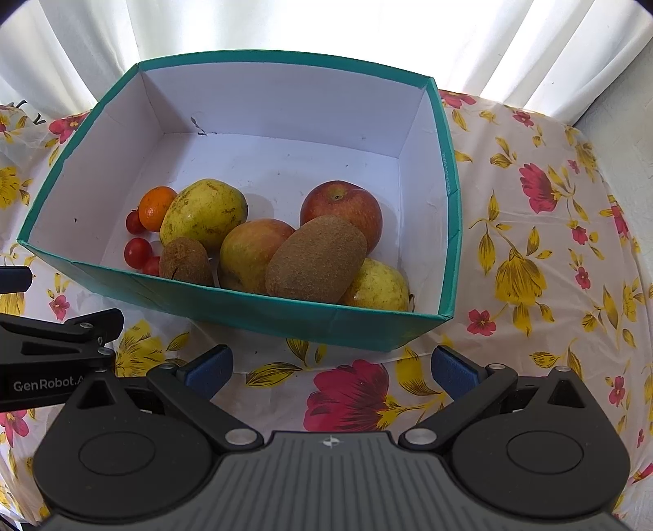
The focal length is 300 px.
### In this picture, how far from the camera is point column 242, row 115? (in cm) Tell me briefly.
The depth of point column 242, row 115 is 27.3 cm.

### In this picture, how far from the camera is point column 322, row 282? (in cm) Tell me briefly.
The depth of point column 322, row 282 is 15.5 cm.

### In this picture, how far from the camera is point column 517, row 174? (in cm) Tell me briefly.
The depth of point column 517, row 174 is 31.8 cm.

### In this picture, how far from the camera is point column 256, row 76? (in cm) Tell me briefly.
The depth of point column 256, row 76 is 22.6 cm.

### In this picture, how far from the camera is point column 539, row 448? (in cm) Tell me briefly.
The depth of point column 539, row 448 is 4.4 cm.

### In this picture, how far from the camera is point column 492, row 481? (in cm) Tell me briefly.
The depth of point column 492, row 481 is 3.9 cm.

